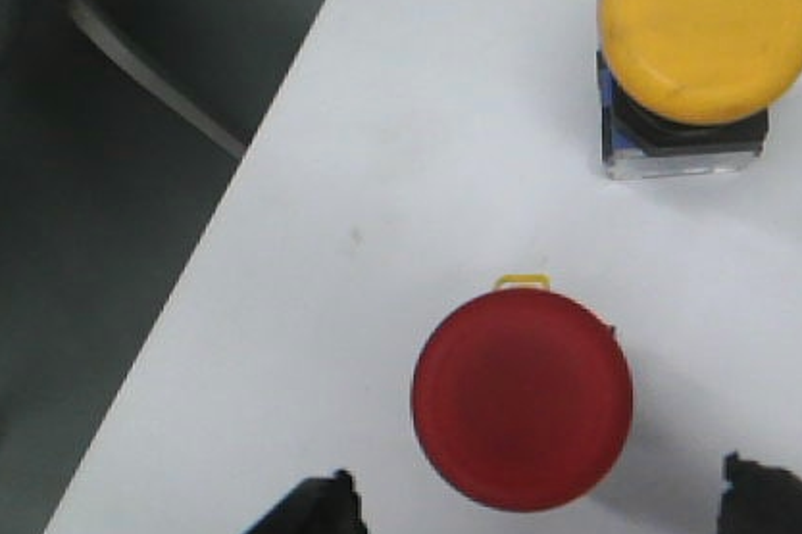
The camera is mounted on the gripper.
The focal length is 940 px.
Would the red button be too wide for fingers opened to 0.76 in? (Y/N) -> Y
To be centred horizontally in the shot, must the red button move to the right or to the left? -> left
